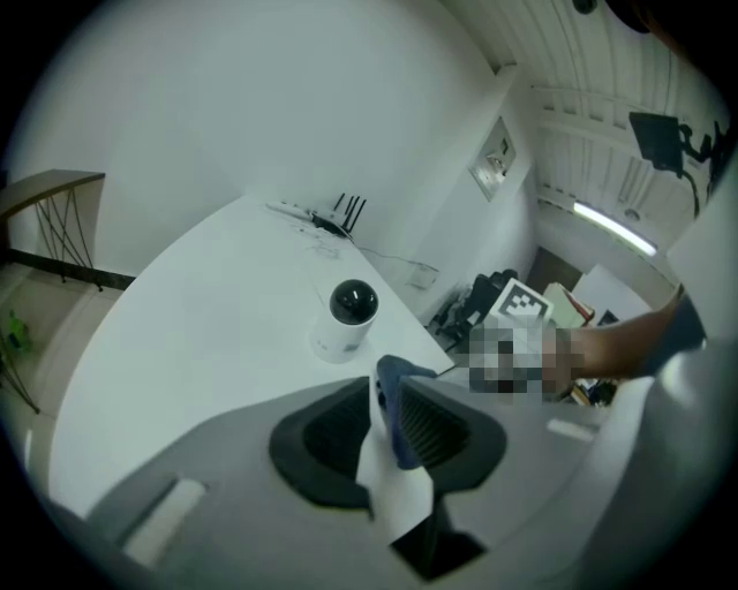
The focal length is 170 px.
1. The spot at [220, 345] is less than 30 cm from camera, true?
yes
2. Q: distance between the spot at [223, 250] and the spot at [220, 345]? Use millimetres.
approx 246 mm
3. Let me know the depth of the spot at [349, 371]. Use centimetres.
Around 22.8 cm.
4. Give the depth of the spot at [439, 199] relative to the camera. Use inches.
I'd estimate 41.4 in.
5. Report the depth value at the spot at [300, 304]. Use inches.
Estimated at 11.6 in.
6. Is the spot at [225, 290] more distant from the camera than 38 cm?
no
